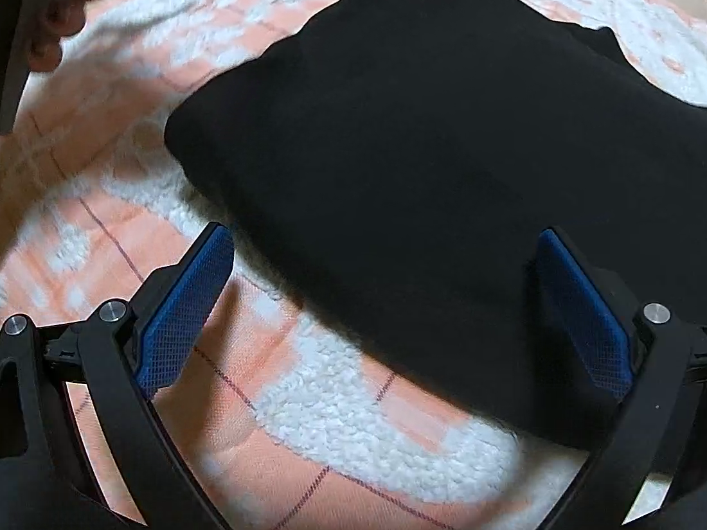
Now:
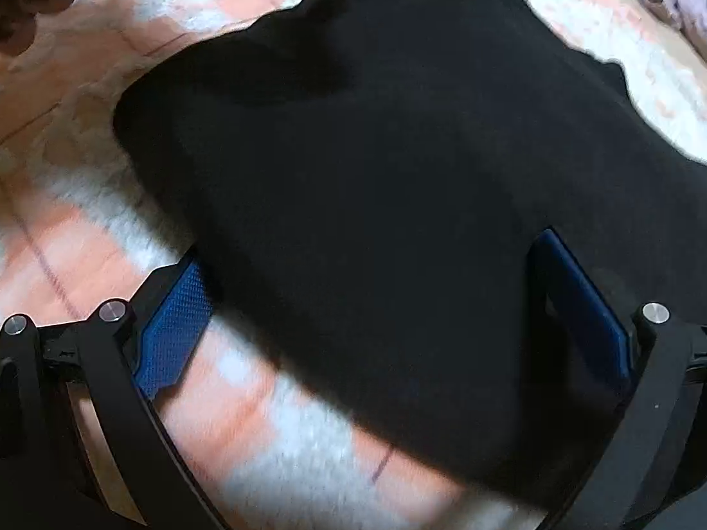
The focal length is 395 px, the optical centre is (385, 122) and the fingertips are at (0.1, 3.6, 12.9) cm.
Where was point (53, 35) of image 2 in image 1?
[110, 84]
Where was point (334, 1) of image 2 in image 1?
[328, 24]
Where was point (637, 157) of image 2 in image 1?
[638, 121]
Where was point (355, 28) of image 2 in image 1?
[349, 46]
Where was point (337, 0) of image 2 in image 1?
[330, 23]
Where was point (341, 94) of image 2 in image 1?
[341, 113]
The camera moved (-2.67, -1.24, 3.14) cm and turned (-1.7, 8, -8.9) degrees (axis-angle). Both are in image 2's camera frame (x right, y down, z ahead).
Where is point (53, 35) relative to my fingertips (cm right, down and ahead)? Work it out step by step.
In image 1: (110, 84)
Lens distortion: too large to triangulate
Depth by eye ≈ 12.4 cm
Right of the camera ≈ -14.6 cm
Down from the camera ≈ -3.8 cm
From the fingertips = (right, down, depth) - fingertips = (-14.6, -3.8, 12.4) - (0.1, 3.6, 12.9) = (-14.7, -7.4, -0.5) cm
Between the fingers? no
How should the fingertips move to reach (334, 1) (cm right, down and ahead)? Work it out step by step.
In image 1: (328, 24)
Lens distortion: small
Without the rotation = (328, 24) rotated by (1.7, -8, 8.9) degrees = (287, -4)
Disparity in x = 287 - 334 = -47 px
Pixels from centre = 287 - 385 = -98 px
Depth = (focal length · move right - pixels from centre · move ahead) / disparity = (395 · (-2.67) - (-98) · 3.14) / (-47) = (-1054.65 - (-307.72)) / (-47) = -746.93 / (-47) = 15.9 cm
Right of the camera ≈ -2.1 cm
Down from the camera ≈ -5.0 cm
From the fingertips = (right, down, depth) - fingertips = (-2.1, -5.0, 15.9) - (0.1, 3.6, 12.9) = (-2.2, -8.6, 3.0) cm
Between the fingers? no
